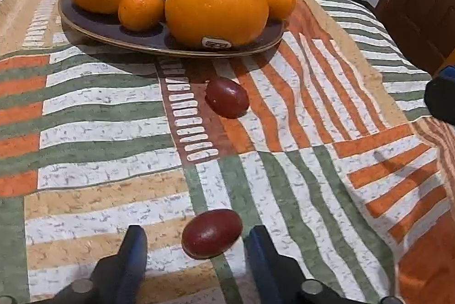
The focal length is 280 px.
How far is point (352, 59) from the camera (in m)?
0.24
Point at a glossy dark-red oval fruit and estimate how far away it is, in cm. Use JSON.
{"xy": [211, 233], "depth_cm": 11.7}
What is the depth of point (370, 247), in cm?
13.6
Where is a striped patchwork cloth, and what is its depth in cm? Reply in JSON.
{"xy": [107, 122], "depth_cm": 15.2}
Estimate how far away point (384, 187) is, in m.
0.17
